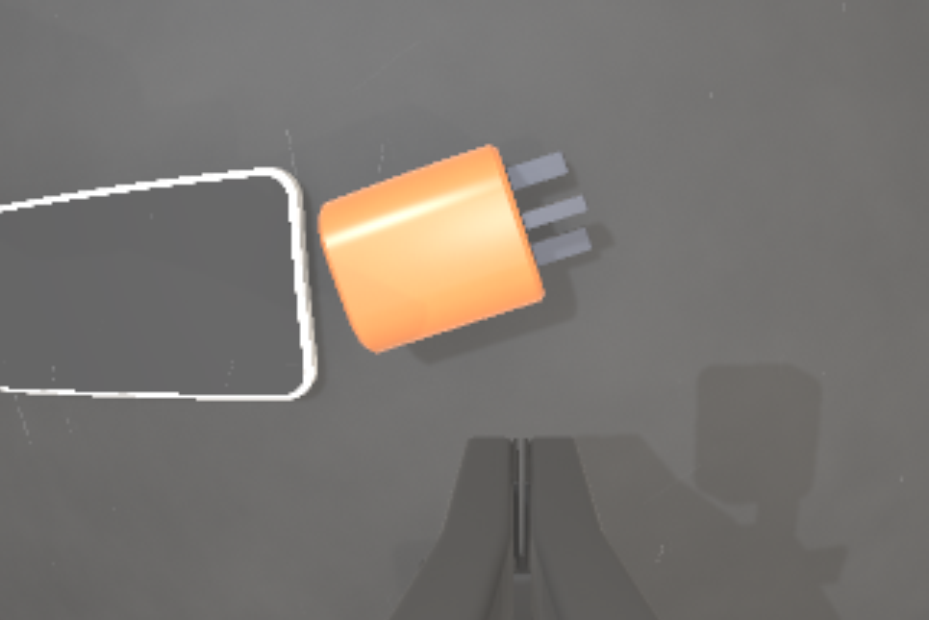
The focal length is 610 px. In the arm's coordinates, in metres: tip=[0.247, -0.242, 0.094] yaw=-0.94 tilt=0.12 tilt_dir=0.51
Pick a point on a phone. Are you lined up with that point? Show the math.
Phone: pixel (148, 289)
Going straight down, the gripper lands at: (516, 373)
Gap right in the picture ≈ -0.117 m
Gap up in the picture ≈ 0.028 m
Picture right, in the arm's axes = (cos(yaw), sin(yaw)) = (cos(-0.94), sin(-0.94)) = (0.590, -0.808)
Picture up, in the arm's axes = (-sin(yaw), cos(yaw)) = (0.808, 0.590)
Move = gap right × picture right + gap up × picture up = -0.117 × (0.590, -0.808) + 0.028 × (0.808, 0.590) = (-0.046, 0.111) m
New position = tip + move = (0.247, -0.242) + (-0.046, 0.111) = (0.201, -0.131) m
Length of the move = √((-0.046)² + 0.111²) = 0.120 m
Lined up (within 0.02 m)? 0.120 ≥ 0.02, so no
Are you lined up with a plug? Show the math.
Plug: pixel (442, 246)
Going straight down, the gripper lands at: (516, 373)
Gap right in the picture ≈ -0.017 m
Gap up in the picture ≈ 0.042 m
Picture right, in the arm's axes = (cos(yaw), sin(yaw)) = (cos(-0.94), sin(-0.94)) = (0.590, -0.808)
Picture up, in the arm's axes = (-sin(yaw), cos(yaw)) = (0.808, 0.590)
Move = gap right × picture right + gap up × picture up = -0.017 × (0.590, -0.808) + 0.042 × (0.808, 0.590) = (0.024, 0.039) m
New position = tip + move = (0.247, -0.242) + (0.024, 0.039) = (0.271, -0.203) m
Length of the move = √(0.024² + 0.039²) = 0.046 m
Lined up (within 0.02 m)? 0.046 ≥ 0.02, so no
